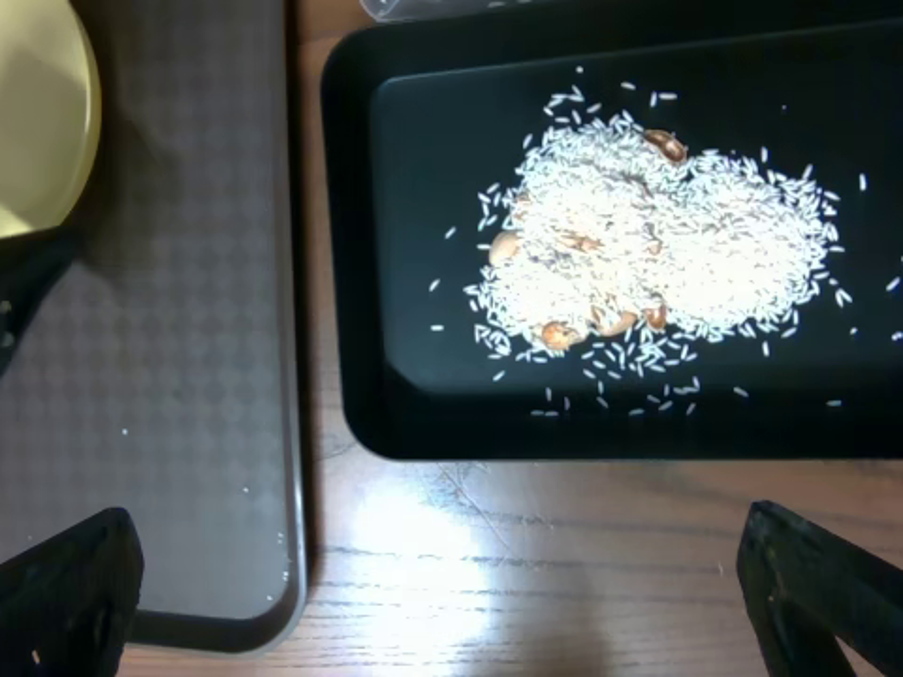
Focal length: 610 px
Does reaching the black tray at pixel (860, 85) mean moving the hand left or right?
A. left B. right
B. right

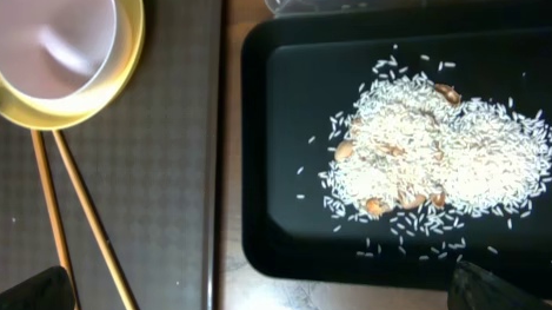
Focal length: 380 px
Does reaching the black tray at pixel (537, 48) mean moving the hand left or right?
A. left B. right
B. right

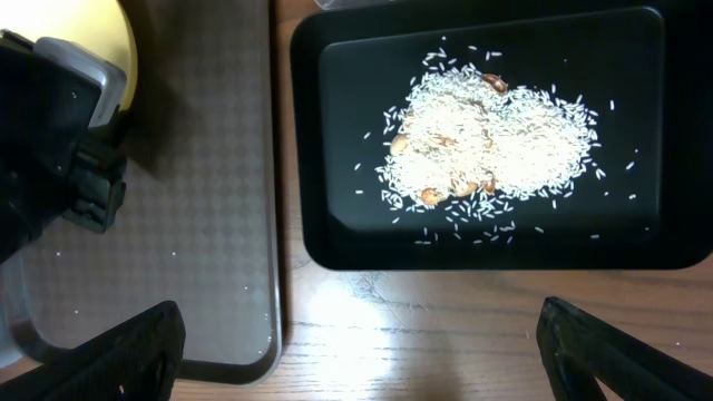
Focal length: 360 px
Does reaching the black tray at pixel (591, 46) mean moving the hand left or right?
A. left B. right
B. right

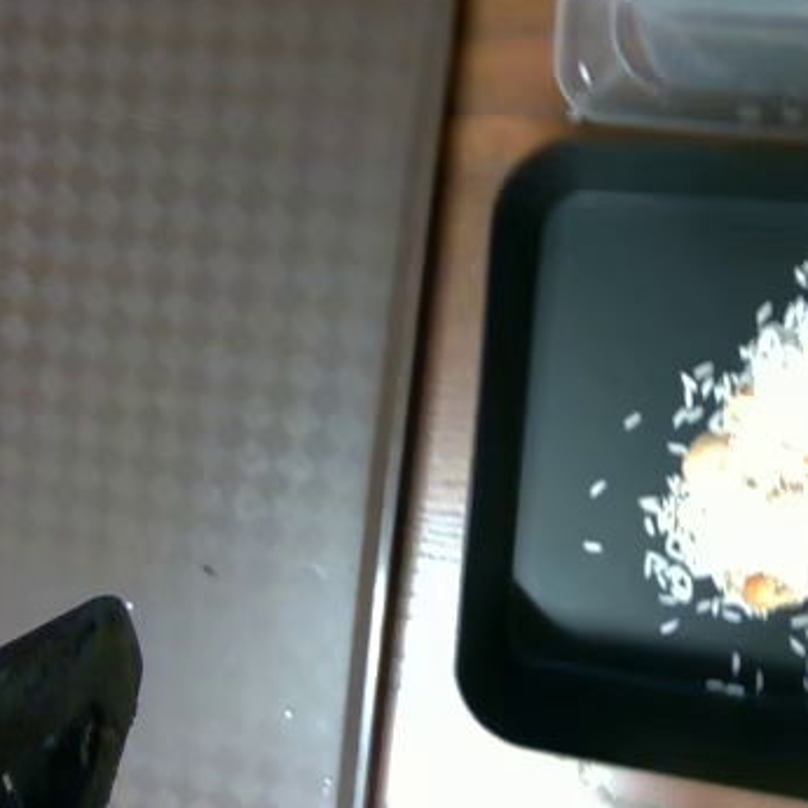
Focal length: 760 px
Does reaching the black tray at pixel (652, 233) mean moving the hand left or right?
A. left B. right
B. right

